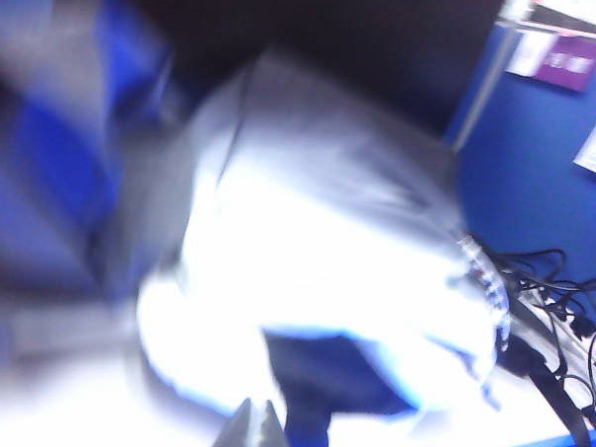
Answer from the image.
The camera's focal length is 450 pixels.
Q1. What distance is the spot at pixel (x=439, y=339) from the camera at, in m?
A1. 0.359m

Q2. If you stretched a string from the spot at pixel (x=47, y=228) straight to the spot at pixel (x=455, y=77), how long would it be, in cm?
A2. 65.7cm

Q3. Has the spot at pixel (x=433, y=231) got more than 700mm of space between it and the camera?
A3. nope

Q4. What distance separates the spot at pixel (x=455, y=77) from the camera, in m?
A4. 0.732m

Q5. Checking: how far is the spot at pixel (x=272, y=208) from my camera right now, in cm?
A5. 42.3cm

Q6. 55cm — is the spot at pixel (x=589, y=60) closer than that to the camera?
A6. nope

